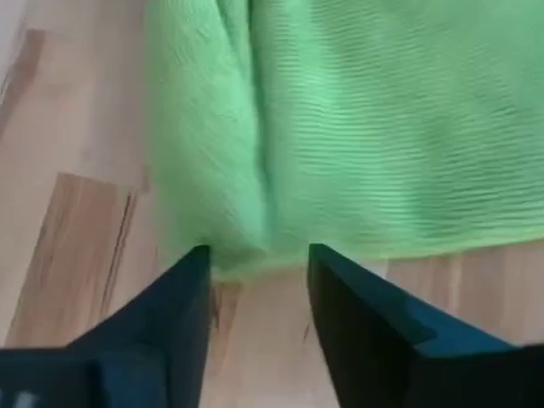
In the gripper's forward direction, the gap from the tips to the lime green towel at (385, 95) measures 4.3 centimeters.
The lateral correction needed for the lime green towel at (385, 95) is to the right.
